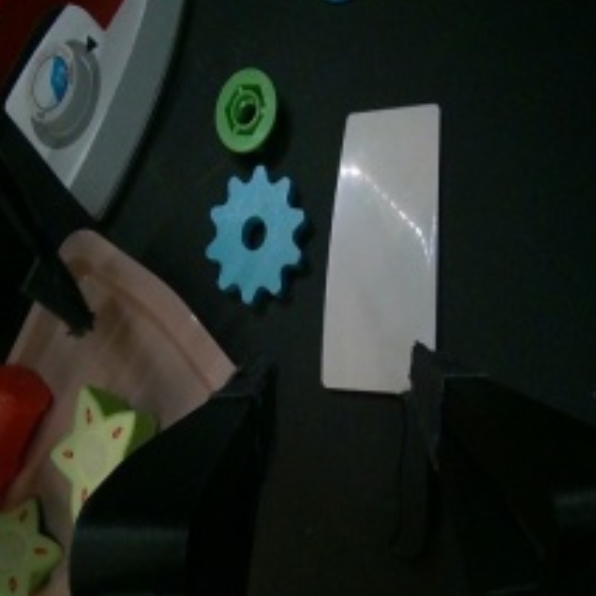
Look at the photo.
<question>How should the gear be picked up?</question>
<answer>Close the jaws gently on opposite sides of its toothed rim, keeping clear of the nearby green piece.</answer>
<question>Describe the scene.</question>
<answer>A dark gripper reaches over a black surface holding a green round piece with a hexagonal centre, a blue gear and a shiny whitish flat piece. On the left, a pale pink tray holds light green star-shaped pieces and something red. A grey and white object with a round dial sits at the upper left.</answer>
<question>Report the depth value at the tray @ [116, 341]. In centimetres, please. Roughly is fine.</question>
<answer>35</answer>
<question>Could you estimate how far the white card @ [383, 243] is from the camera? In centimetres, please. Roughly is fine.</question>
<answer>29</answer>
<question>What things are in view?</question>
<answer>Blue gear, green nut-like piece, whitish flat piece, pink tray, star-shaped pieces, red object, device with dial, black gripper.</answer>
